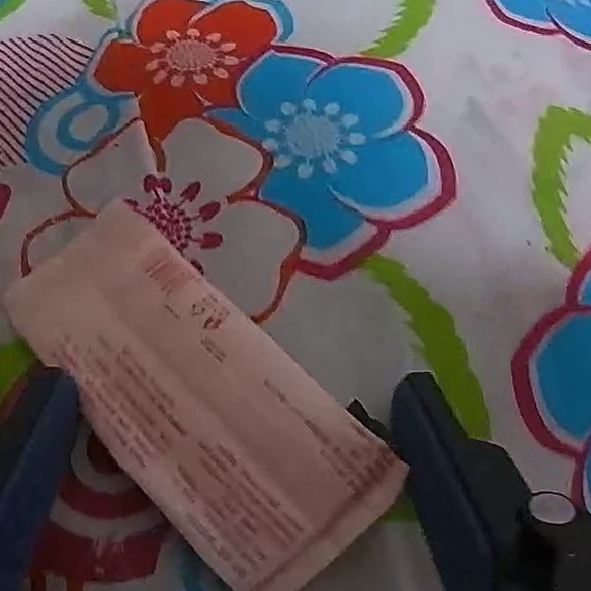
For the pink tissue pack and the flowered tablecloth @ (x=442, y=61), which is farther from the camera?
the flowered tablecloth
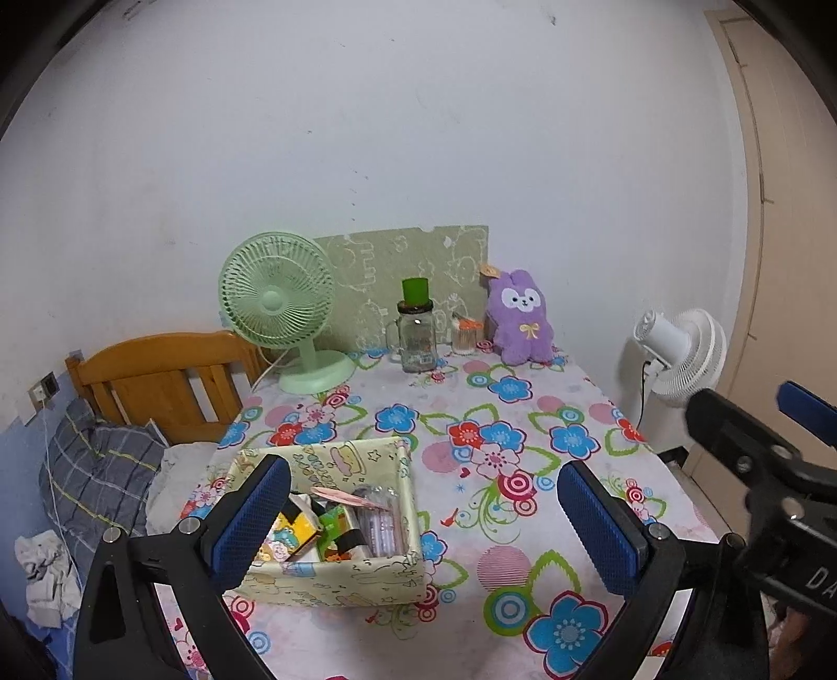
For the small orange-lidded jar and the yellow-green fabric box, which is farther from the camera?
the small orange-lidded jar
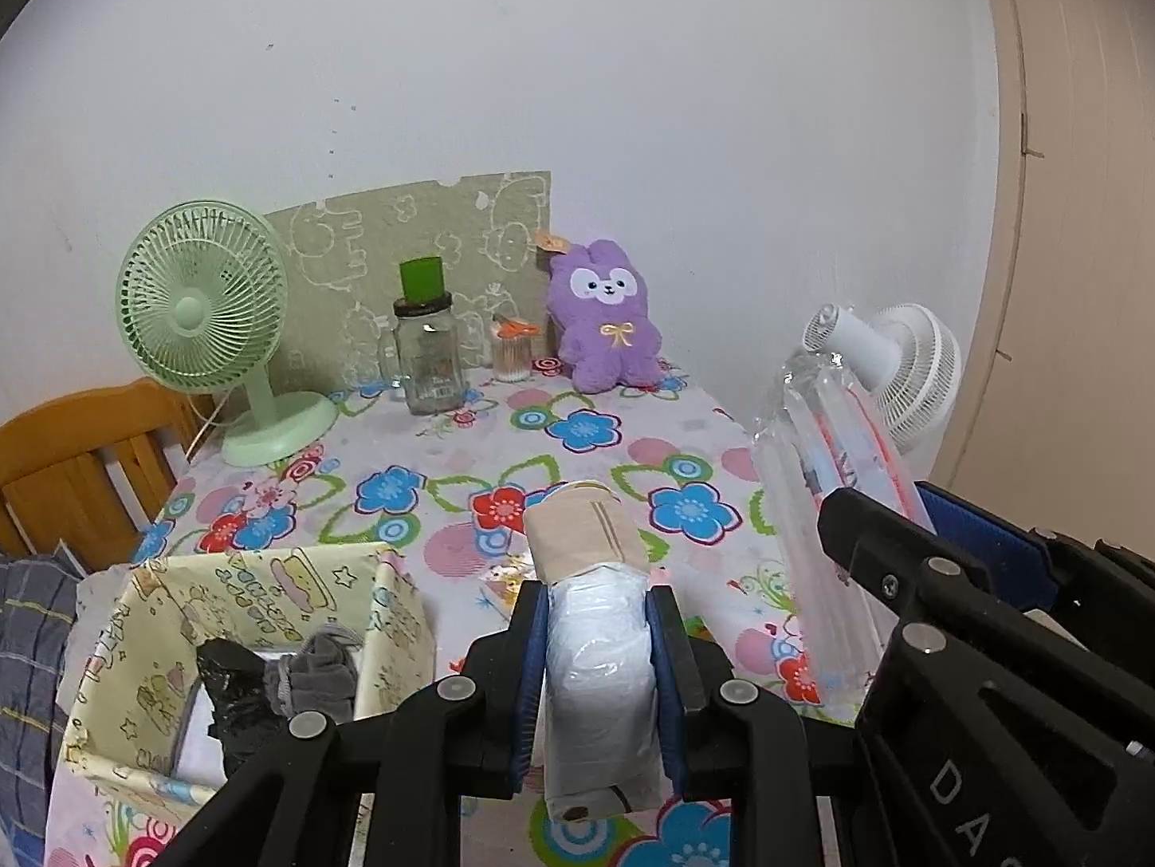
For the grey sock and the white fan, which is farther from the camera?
the white fan
